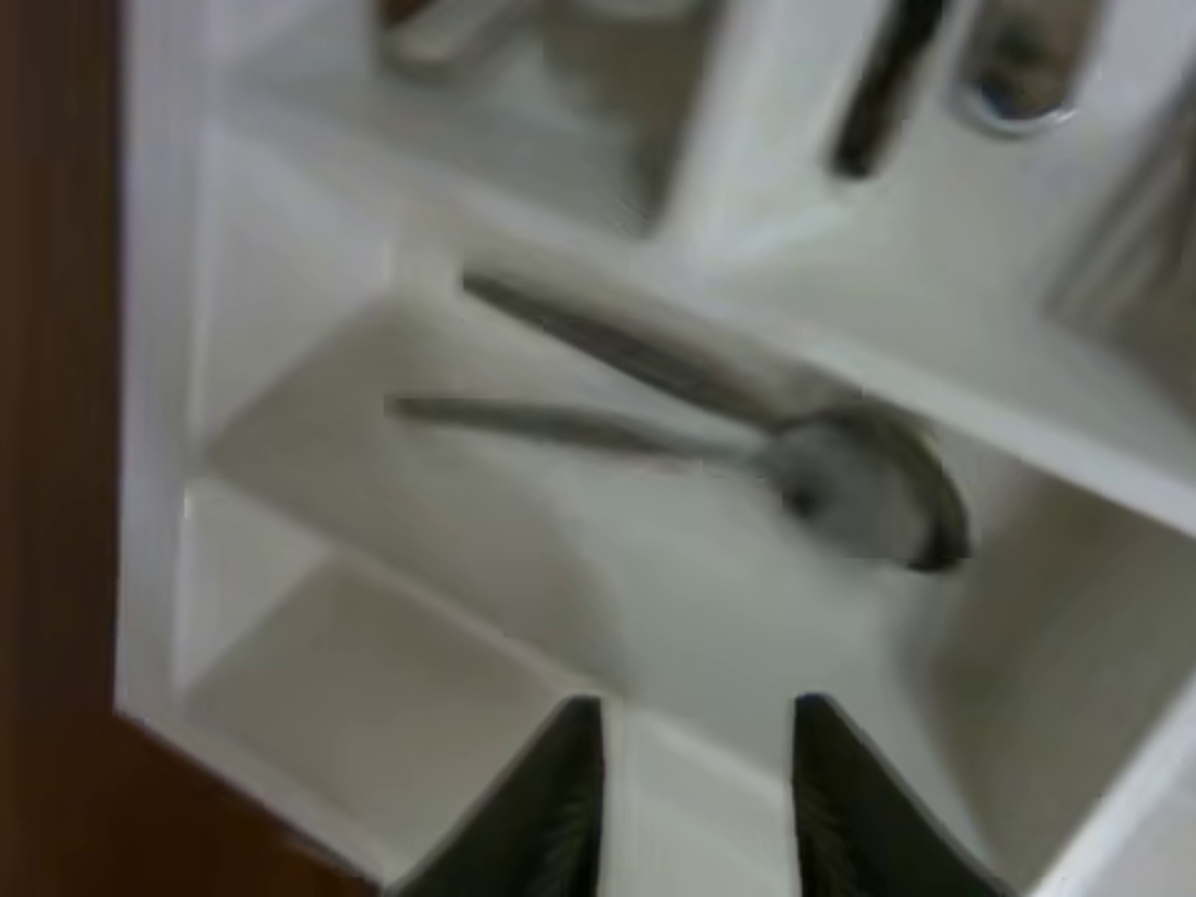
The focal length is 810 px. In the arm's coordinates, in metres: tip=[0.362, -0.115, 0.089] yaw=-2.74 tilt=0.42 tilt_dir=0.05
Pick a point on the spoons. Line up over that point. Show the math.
Spoons: pixel (853, 479)
Where the gripper would land: (860, 497)
Gap right in the image ~ -0.002 m
Gap up in the image ~ 0.003 m
Image right, in the arm's axes = (cos(yaw), sin(yaw)) = (cos(-2.74), sin(-2.74)) = (-0.920, -0.391)
Image up, in the arm's axes = (-sin(yaw), cos(yaw)) = (0.391, -0.920)
Move = gap right * image right + gap up * image up = -0.002 * (-0.920, -0.391) + 0.003 * (0.391, -0.920) = (0.003, -0.002) m
Target = tip + move = (0.362, -0.115) + (0.003, -0.002) = (0.365, -0.117) m
Distance to move = sqrt(0.003**2 + (-0.002)**2) = 0.004 m
Lined up before the move (within 0.02 m)? 0.004 < 0.02, so yes
